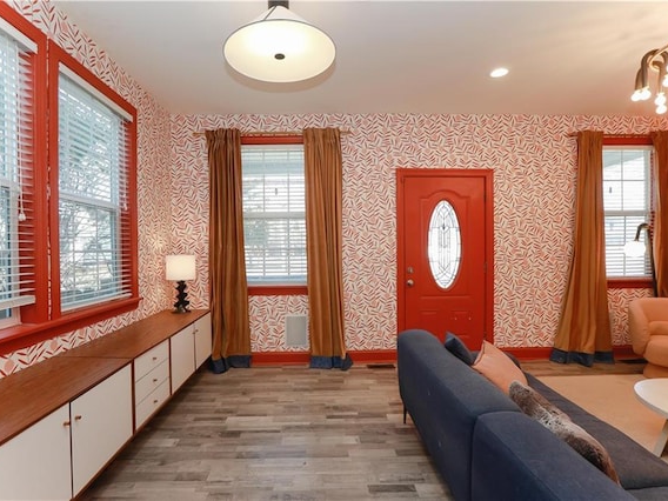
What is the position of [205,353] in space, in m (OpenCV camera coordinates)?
(-1.31, 1.04, 3.11)

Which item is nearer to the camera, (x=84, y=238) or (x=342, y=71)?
(x=84, y=238)

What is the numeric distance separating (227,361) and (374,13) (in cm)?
341

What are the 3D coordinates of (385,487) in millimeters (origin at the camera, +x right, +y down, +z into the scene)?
(285, 1333, 1766)

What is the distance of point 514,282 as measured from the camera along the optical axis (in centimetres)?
376

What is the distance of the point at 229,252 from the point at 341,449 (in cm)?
221

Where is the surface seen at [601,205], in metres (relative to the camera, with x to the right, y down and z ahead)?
(3.04, -0.52, 3.66)

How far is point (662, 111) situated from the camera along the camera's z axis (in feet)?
7.36

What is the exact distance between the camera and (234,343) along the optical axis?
3.44 m

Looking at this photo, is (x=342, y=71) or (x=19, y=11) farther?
(x=342, y=71)

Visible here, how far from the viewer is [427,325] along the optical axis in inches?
146

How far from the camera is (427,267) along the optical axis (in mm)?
3695

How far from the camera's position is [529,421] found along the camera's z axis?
3.63 ft

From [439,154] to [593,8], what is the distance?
173 centimetres

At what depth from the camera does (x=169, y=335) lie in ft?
7.75

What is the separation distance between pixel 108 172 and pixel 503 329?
14.3 ft

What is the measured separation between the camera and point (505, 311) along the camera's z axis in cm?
377

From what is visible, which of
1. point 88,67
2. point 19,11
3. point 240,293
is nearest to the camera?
point 19,11

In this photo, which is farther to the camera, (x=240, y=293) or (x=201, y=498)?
(x=240, y=293)

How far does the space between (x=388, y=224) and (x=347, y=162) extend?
0.85 meters

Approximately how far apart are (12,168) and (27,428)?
1379 millimetres

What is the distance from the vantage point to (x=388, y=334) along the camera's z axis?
3652mm

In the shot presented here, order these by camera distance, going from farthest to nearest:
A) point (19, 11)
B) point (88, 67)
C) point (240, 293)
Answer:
1. point (240, 293)
2. point (88, 67)
3. point (19, 11)
